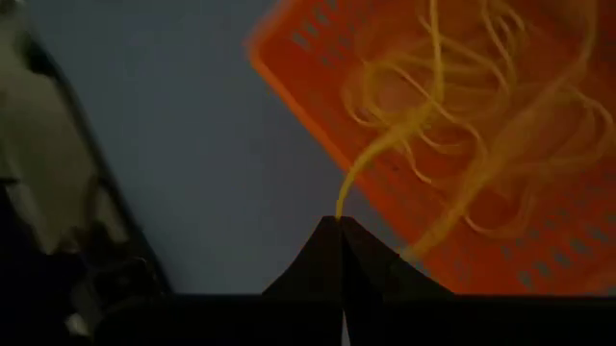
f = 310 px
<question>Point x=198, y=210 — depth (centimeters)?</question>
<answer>23.1 centimeters.</answer>
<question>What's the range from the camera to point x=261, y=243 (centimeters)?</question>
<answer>21.2 centimeters.</answer>
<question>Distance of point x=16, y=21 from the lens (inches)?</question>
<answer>12.0 inches.</answer>
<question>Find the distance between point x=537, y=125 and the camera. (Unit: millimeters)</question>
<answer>143 millimeters.</answer>
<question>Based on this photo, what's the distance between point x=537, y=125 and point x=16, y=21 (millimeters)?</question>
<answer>444 millimeters.</answer>
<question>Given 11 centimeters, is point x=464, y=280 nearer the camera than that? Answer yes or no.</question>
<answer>No.</answer>
